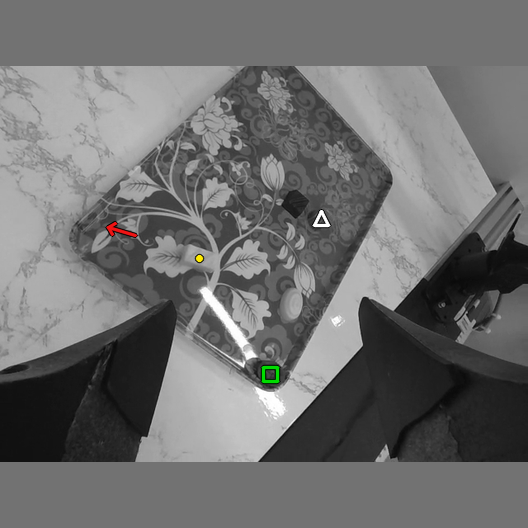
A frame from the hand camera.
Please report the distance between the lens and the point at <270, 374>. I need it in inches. 13.4 inches
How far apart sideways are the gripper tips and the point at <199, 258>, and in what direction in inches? 2.7 inches to the left
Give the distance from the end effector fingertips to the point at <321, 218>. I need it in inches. 11.2 inches
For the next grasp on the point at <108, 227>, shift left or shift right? left
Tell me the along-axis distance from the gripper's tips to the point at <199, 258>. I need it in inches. 5.4 inches
